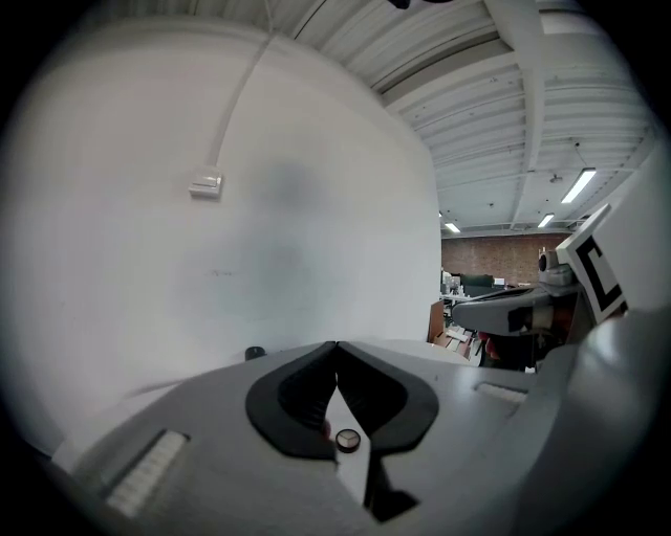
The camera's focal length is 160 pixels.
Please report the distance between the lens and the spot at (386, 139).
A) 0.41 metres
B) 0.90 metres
B) 0.90 metres
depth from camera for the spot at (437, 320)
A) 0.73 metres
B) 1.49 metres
B) 1.49 metres
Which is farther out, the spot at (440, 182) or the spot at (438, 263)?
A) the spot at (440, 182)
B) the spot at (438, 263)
A) the spot at (440, 182)
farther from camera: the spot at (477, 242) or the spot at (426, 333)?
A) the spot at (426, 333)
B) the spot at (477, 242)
B) the spot at (477, 242)
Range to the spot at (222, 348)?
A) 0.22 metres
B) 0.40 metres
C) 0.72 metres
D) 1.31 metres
B) 0.40 metres
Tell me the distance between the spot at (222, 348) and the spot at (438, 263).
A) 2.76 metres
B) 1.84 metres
B) 1.84 metres
